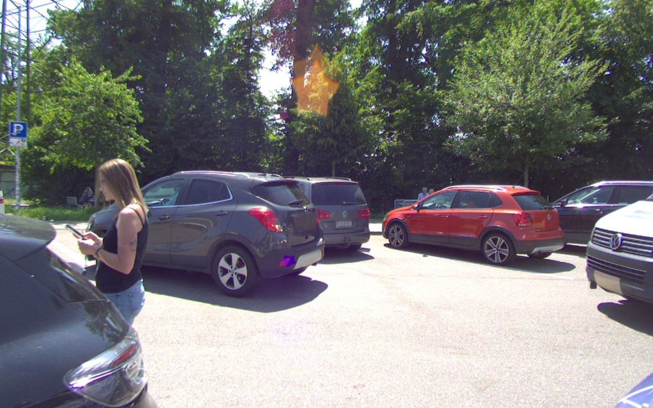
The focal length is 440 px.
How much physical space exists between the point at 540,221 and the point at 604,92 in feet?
56.4

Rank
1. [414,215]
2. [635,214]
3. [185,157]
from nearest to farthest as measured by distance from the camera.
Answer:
1. [635,214]
2. [414,215]
3. [185,157]

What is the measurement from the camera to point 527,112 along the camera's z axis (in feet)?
56.9

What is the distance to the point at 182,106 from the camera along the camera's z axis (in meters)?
26.8

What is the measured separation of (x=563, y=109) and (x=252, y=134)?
19.2 meters

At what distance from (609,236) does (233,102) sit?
22.5 metres

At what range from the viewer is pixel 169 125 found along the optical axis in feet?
82.7

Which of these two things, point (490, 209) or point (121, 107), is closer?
point (490, 209)

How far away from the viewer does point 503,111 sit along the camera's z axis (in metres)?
18.3

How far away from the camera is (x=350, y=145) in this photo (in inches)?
720

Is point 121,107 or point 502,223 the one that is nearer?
point 502,223

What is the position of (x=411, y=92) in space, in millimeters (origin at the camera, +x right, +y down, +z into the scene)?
(4912, -6263, 25814)

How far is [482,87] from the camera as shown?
18931 mm

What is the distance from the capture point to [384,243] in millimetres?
11145

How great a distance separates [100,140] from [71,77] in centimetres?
282

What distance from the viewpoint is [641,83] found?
900 inches

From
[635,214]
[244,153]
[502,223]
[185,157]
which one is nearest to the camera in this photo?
[635,214]

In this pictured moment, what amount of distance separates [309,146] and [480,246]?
1160cm

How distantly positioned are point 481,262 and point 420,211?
186 centimetres

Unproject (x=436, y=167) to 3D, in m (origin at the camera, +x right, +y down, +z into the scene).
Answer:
(6.81, -2.24, 28.27)

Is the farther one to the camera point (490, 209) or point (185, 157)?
point (185, 157)

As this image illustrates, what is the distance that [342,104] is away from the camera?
60.4ft

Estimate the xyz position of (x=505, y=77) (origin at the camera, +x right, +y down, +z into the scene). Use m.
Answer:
(7.13, -4.88, 18.18)
